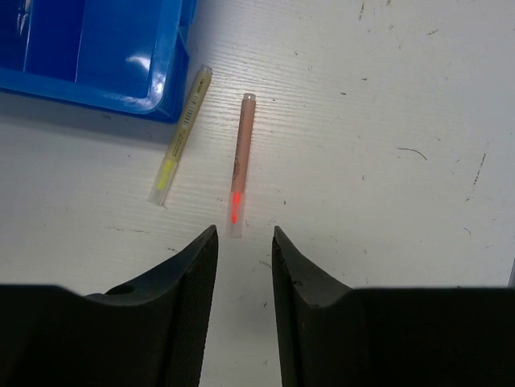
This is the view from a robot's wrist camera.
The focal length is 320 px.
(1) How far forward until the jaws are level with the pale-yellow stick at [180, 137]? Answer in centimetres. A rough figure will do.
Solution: Around 12 cm.
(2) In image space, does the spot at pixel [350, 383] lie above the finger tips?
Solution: No.
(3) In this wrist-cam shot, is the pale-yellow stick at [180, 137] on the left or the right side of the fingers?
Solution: Left.
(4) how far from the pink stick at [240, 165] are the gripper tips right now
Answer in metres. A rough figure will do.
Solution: Around 0.12 m.
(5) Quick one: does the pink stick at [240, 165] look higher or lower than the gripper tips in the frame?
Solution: Higher.
